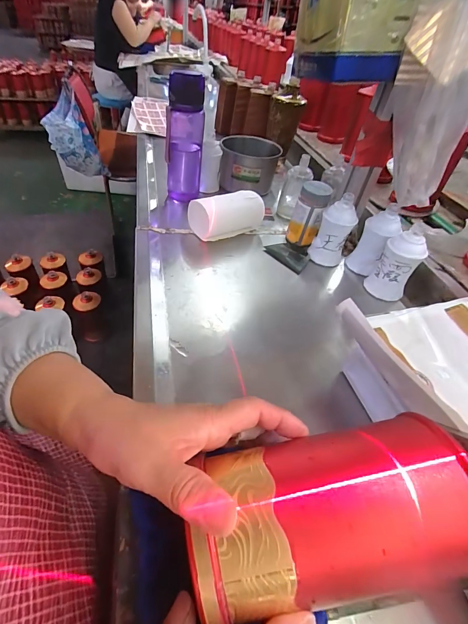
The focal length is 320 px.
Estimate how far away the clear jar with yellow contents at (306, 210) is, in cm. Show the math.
Opposite edges: (320, 181), (297, 245)
Actual span ≈ 12.5 cm
Apparent span = sqrt((320 - 297)^2 + (245 - 181)^2) = 68 px
Distance from the camera = focal length * actual span / apparent span = 320 * 12.5 / 68 = 58.8 cm
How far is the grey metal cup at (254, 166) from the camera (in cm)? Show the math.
Opposite edges: (220, 165), (277, 165)
Actual span ≈ 13.4 cm
Apparent span = 277 - 220 = 57 px
Distance from the camera = focal length * actual span / apparent span = 320 * 13.4 / 57 = 75.2 cm
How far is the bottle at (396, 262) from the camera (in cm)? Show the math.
Opposite edges: (419, 224), (373, 296)
Actual span ≈ 13.2 cm
Apparent span = sqrt((419 - 373)^2 + (296 - 224)^2) = 85 px
Distance from the camera = focal length * actual span / apparent span = 320 * 13.2 / 85 = 49.7 cm
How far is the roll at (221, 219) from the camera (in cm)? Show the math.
Opposite edges: (188, 223), (265, 208)
Actual span ≈ 14.7 cm
Apparent span = sqrt((265 - 188)^2 + (223 - 208)^2) = 78 px
Distance from the camera = focal length * actual span / apparent span = 320 * 14.7 / 78 = 60.3 cm
